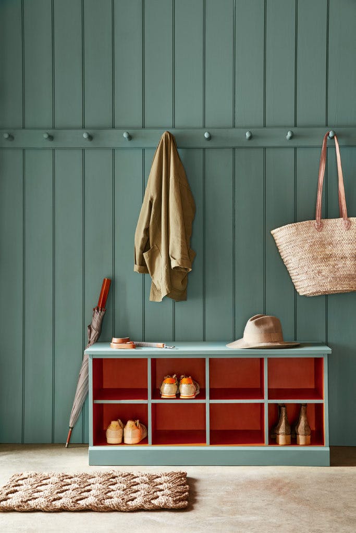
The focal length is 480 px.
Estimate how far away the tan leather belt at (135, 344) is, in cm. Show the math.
Edges: (110, 345), (174, 346)
Physical span parallel to the image plane ≈ 34.6 cm
Span in the image = √((174 − 110)² + (346 − 345)²) = 64 px
Depth = focal length × physical span / span in the image = 480 × 34.6 / 64 = 259.5 cm
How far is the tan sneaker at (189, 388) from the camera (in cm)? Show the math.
Edges: (189, 375), (189, 399)
Physical span parallel to the image plane ≈ 12.4 cm
Span in the image = 399 − 375 = 24 px
Depth = focal length × physical span / span in the image = 480 × 12.4 / 24 = 248.0 cm
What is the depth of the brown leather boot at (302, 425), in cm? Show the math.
Edges: (301, 404), (305, 446)
Physical span parallel to the image plane ≈ 22.0 cm
Span in the image = √((305 − 301)² + (446 − 404)²) = 42 px
Depth = focal length × physical span / span in the image = 480 × 22.0 / 42 = 251.4 cm
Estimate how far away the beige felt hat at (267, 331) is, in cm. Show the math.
Edges: (227, 344), (300, 344)
Physical span parallel to the image plane ≈ 38.7 cm
Span in the image = 300 − 227 = 73 px
Depth = focal length × physical span / span in the image = 480 × 38.7 / 73 = 254.5 cm
